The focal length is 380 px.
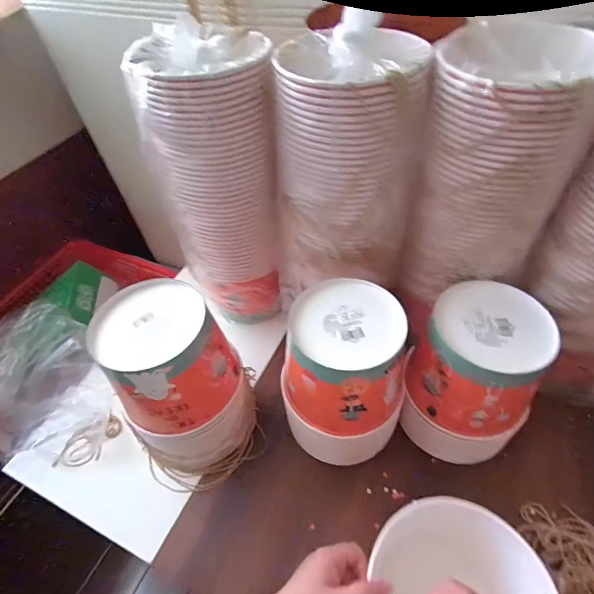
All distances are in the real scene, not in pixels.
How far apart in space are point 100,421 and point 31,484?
0.414 feet

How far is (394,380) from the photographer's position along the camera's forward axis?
0.43 meters

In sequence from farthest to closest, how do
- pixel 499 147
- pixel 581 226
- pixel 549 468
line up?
1. pixel 549 468
2. pixel 581 226
3. pixel 499 147

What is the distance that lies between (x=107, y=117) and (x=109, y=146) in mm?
71

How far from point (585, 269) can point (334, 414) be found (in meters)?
0.32

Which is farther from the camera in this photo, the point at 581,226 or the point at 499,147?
the point at 581,226

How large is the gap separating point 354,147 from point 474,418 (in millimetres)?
339

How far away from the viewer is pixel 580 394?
20.92 inches

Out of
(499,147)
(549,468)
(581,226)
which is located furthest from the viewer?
(549,468)

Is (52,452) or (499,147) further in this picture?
(52,452)

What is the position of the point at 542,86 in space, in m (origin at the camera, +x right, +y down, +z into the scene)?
(0.204, -0.174, 0.318)

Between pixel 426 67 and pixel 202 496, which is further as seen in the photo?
pixel 202 496

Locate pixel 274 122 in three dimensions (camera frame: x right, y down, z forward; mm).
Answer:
(-27, -207, 455)

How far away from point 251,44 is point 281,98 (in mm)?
129

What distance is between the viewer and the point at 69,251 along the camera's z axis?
1.00 m

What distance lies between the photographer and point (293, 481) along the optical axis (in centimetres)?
53.3

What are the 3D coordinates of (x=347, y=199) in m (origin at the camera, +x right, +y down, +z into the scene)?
(0.058, -0.112, 0.444)

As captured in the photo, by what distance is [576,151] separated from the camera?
0.38 metres

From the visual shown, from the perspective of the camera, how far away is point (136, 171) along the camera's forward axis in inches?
44.25

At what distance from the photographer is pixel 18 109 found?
0.87m

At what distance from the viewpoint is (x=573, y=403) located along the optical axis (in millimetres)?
534

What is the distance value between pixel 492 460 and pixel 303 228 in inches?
16.67

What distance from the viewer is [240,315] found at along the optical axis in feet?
2.34
